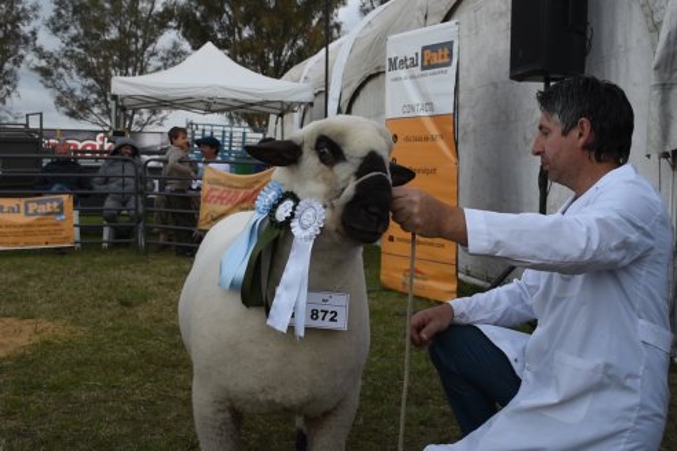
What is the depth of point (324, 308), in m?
2.258
